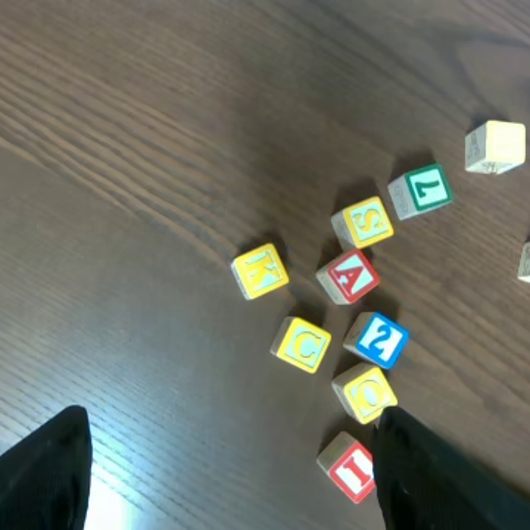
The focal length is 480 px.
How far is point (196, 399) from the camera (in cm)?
34.7
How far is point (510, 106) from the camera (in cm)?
38.9
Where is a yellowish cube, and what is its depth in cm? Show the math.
Pixel: (259, 271)
Edges: (237, 282), (280, 262)
Apparent size = sqrt((280 - 237)^2 + (282 - 262)^2) = 47 px
Physical size: about 3.2 cm
Distance = focal length * physical size / apparent size = 480 * 3.2 / 47 = 32.7 cm
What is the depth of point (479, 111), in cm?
38.7
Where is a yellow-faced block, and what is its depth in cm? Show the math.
Pixel: (361, 223)
Edges: (338, 234), (385, 214)
Apparent size = sqrt((385 - 338)^2 + (234 - 214)^2) = 51 px
Physical size: about 3.6 cm
Distance = focal length * physical size / apparent size = 480 * 3.6 / 51 = 33.9 cm
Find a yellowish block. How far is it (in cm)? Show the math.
Pixel: (495, 142)
Edges: (495, 121), (495, 172)
Apparent size = 172 - 121 = 51 px
Physical size: about 3.8 cm
Distance = focal length * physical size / apparent size = 480 * 3.8 / 51 = 35.8 cm
